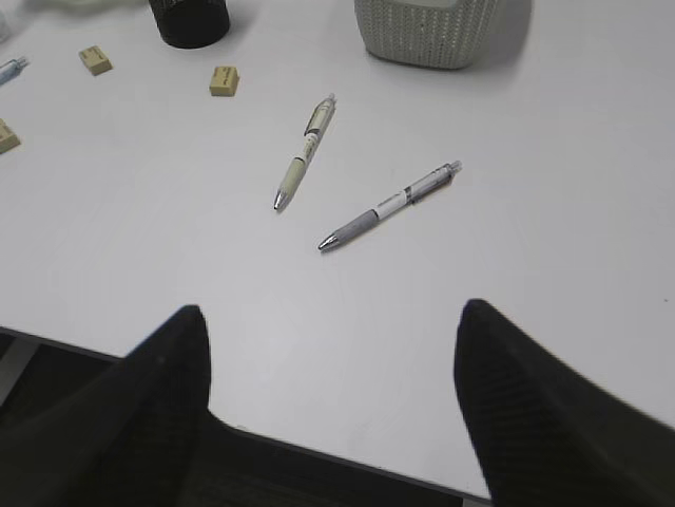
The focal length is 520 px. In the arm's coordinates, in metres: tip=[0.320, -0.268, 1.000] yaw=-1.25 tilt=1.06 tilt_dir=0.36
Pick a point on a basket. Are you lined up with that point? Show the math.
Basket: at (411, 32)
Going straight down, the gripper lands at: (355, 502)
Gap right in the picture ≈ 0.069 m
Gap up in the picture ≈ 0.381 m
Picture right, in the arm's axes = (cos(yaw), sin(yaw)) = (cos(-1.25), sin(-1.25)) = (0.315, -0.949)
Picture up, in the arm's axes = (-sin(yaw), cos(yaw)) = (0.949, 0.315)
Move = gap right × picture right + gap up × picture up = 0.069 × (0.315, -0.949) + 0.381 × (0.949, 0.315) = (0.383, 0.055) m
Target = tip + move = (0.320, -0.268) + (0.383, 0.055) = (0.703, -0.213) m
Distance to move = √(0.383² + 0.055²) = 0.387 m
Lined up (within 0.02 m)? 0.387 ≥ 0.02, so no
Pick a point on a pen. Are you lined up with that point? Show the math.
Pen: at (444, 174)
Going straight down, the gripper lands at: (355, 502)
Gap right in the picture ≈ 0.083 m
Gap up in the picture ≈ 0.236 m
Picture right, in the arm's axes = (cos(yaw), sin(yaw)) = (cos(-1.25), sin(-1.25)) = (0.315, -0.949)
Picture up, in the arm's axes = (-sin(yaw), cos(yaw)) = (0.949, 0.315)
Move = gap right × picture right + gap up × picture up = 0.083 × (0.315, -0.949) + 0.236 × (0.949, 0.315) = (0.250, -0.004) m
Target = tip + move = (0.320, -0.268) + (0.250, -0.004) = (0.570, -0.272) m
Distance to move = √(0.250² + (-0.004)²) = 0.250 m
Lined up (within 0.02 m)? 0.250 ≥ 0.02, so no
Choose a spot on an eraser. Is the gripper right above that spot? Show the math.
Eraser: at (226, 76)
Going straight down, the gripper lands at: (355, 502)
Gap right in the picture ≈ -0.110 m
Gap up in the picture ≈ 0.372 m
Picture right, in the arm's axes = (cos(yaw), sin(yaw)) = (cos(-1.25), sin(-1.25)) = (0.315, -0.949)
Picture up, in the arm's axes = (-sin(yaw), cos(yaw)) = (0.949, 0.315)
Move = gap right × picture right + gap up × picture up = -0.110 × (0.315, -0.949) + 0.372 × (0.949, 0.315) = (0.318, 0.222) m
Target = tip + move = (0.320, -0.268) + (0.318, 0.222) = (0.638, -0.046) m
Distance to move = √(0.318² + 0.222²) = 0.388 m
Lined up (within 0.02 m)? 0.388 ≥ 0.02, so no
